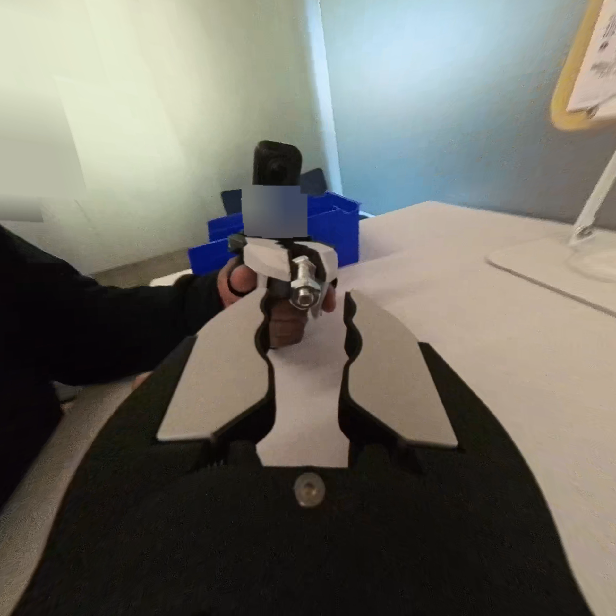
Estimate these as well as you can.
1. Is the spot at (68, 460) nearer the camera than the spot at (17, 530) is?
No.
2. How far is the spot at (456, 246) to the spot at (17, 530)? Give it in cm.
58.5
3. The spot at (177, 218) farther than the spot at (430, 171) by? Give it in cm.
52.5
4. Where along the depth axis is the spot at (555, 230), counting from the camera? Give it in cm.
40.7
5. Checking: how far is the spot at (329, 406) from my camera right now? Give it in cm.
22.3
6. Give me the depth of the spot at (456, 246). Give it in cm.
43.1
